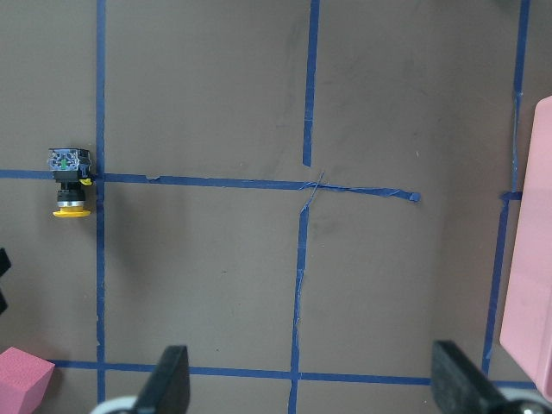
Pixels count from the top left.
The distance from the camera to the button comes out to 44.3 cm.
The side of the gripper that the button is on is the left.
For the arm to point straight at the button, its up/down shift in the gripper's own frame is 5.8 cm up.
